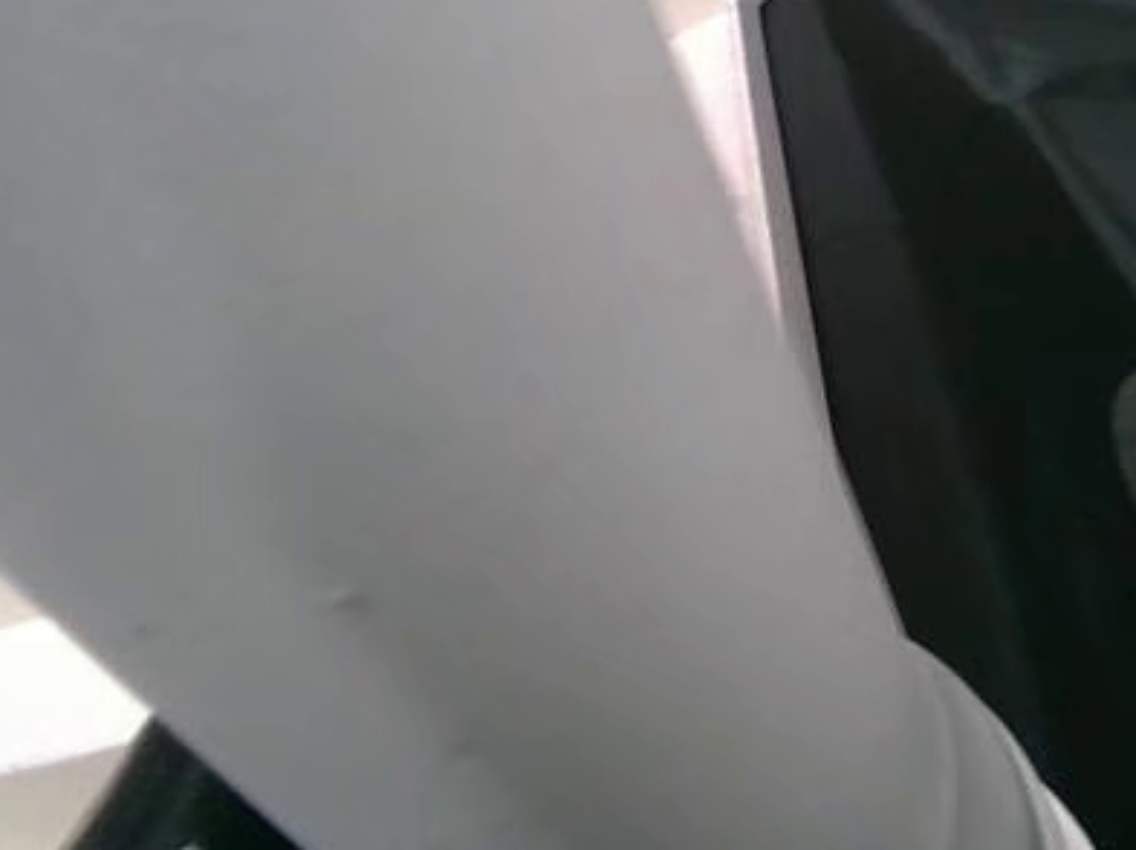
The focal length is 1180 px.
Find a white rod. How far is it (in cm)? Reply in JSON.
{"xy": [255, 232], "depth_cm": 5.0}
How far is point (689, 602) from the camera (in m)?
0.06
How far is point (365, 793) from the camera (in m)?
0.07
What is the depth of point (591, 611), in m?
0.06
